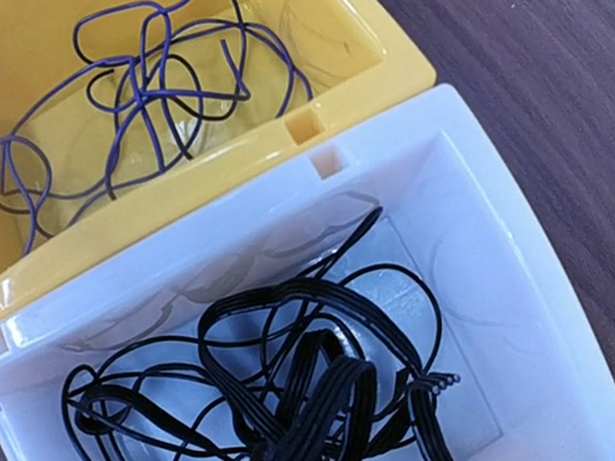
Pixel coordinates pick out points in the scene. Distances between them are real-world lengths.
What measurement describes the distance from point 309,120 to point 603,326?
0.514 feet

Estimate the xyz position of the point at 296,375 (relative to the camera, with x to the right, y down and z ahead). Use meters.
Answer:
(-0.003, 0.048, 0.141)

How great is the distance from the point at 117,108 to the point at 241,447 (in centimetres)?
14.8

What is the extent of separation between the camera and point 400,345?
5.75 inches

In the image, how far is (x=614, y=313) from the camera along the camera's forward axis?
6.27 inches

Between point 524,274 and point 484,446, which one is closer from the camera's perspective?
point 524,274

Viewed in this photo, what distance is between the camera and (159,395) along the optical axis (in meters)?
0.156

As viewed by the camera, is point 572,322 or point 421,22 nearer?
point 572,322

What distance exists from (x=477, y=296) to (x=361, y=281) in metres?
0.055

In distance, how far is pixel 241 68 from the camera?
17.9 centimetres

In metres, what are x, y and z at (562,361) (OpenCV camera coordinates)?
(0.056, 0.029, 0.084)

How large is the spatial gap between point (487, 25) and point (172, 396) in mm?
217

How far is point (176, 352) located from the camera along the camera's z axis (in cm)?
15.8

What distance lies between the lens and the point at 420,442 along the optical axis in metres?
0.135

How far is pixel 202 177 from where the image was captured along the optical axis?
93 millimetres

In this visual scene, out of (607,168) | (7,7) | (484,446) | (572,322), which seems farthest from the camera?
(607,168)

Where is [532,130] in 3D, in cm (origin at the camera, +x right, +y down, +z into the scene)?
(10.0, -4.4, 17.6)

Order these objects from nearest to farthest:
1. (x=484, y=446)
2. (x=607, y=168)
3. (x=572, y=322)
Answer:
(x=572, y=322) < (x=484, y=446) < (x=607, y=168)

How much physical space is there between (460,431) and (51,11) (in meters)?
0.223

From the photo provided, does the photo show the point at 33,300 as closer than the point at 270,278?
Yes

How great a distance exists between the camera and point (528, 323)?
0.301 feet

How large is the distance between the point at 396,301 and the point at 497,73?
0.372ft

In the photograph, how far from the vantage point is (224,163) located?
0.093 meters
